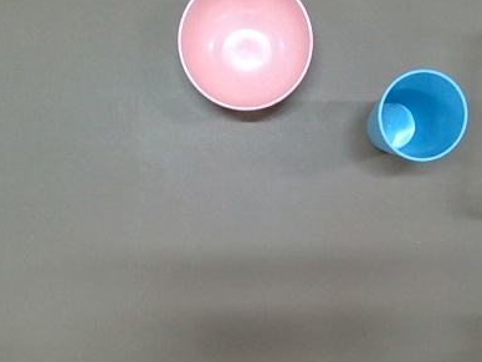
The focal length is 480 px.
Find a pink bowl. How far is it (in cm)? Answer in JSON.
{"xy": [244, 25], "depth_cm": 51.5}
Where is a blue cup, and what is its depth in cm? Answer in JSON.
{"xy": [418, 121], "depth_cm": 53.1}
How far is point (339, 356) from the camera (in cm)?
57.1
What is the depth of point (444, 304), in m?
0.568
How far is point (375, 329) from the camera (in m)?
0.569
